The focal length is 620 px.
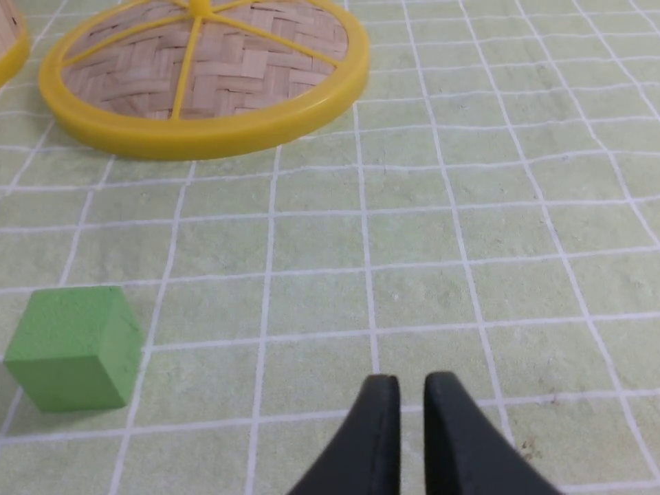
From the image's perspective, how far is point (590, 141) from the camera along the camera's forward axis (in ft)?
1.208

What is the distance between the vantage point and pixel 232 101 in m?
0.389

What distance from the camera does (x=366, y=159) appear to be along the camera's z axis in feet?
1.216

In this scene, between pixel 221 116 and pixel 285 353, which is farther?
pixel 221 116

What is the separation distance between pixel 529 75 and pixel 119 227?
0.949 feet

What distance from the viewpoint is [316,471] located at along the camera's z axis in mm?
82

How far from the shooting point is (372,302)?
0.286 m

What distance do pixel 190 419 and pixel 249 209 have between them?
0.128 m

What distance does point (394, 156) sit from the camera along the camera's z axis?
37.0 centimetres

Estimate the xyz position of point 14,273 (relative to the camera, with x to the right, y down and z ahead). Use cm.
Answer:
(-15.2, 1.3, 31.7)

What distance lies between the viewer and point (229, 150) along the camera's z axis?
0.378m

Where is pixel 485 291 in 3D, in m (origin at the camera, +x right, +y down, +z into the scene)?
(0.073, 0.020, 0.287)

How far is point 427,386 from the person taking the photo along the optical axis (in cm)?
10.9

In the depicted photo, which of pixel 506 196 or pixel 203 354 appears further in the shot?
pixel 506 196

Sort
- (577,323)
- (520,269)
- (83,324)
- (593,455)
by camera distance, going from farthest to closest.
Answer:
(520,269), (577,323), (83,324), (593,455)

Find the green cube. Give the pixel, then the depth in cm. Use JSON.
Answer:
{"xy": [72, 348], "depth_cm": 23.5}

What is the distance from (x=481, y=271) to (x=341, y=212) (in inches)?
3.27

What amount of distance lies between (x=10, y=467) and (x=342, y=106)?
272mm
